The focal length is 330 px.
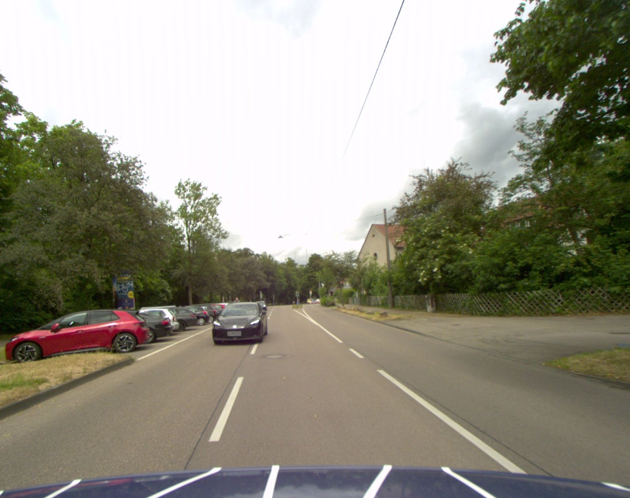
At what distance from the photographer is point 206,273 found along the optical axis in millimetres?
36990

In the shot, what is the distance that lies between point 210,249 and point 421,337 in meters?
30.5

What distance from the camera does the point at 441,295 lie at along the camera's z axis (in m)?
22.2

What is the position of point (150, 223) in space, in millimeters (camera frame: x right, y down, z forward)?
(-10108, -1532, 19492)

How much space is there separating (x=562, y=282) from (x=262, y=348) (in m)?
14.2

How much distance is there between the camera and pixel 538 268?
16531mm

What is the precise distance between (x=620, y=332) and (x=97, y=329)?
55.0 ft

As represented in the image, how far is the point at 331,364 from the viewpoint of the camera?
321 inches

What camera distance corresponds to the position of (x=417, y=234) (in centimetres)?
2241

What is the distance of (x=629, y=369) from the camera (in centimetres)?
639

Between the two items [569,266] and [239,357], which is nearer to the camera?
[239,357]

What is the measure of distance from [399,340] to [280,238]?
2096 centimetres

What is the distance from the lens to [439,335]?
12942 millimetres

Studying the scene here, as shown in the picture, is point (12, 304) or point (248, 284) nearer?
point (12, 304)

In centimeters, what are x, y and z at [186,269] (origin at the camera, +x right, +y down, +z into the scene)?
(-1759, 269, 4308)

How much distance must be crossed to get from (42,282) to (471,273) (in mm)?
26970

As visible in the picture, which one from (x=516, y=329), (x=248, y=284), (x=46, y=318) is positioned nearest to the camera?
(x=516, y=329)

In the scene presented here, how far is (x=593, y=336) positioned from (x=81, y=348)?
1562 cm

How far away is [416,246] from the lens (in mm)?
22744

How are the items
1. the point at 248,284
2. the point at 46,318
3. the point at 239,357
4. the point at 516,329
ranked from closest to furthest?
the point at 239,357
the point at 516,329
the point at 46,318
the point at 248,284

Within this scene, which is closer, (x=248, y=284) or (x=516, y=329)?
(x=516, y=329)

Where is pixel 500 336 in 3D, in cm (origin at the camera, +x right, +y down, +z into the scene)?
(608, 297, 1156)

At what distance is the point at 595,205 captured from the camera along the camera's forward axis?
53.5ft
